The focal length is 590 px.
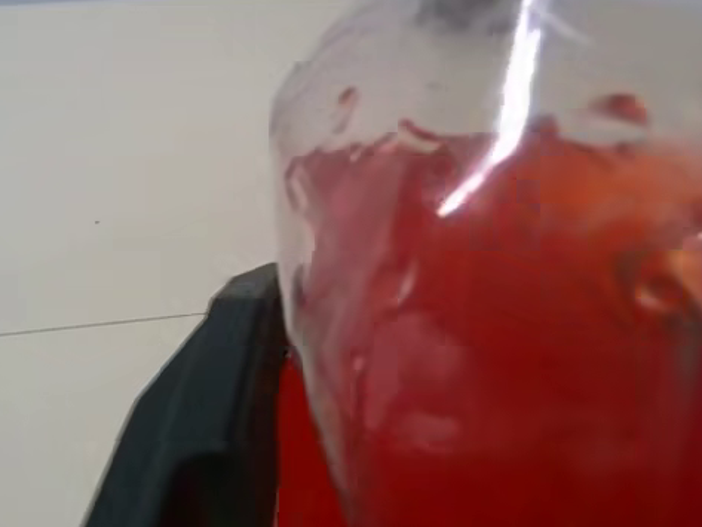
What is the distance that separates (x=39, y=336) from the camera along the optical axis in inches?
7.62

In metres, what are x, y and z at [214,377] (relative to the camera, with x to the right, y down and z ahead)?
(-0.016, 0.013, 0.068)

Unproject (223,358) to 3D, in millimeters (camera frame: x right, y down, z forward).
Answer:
(-15, 11, 70)

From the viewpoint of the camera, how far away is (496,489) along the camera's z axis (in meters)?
0.09

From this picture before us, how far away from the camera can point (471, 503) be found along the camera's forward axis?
0.294 ft

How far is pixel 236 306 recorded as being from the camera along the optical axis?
7.8 cm

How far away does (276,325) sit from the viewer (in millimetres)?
74

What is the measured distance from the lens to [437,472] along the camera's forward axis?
88 millimetres

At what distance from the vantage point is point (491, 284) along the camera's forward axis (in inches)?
6.64

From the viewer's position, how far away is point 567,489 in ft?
0.34

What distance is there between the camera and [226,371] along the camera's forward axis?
2.68 inches
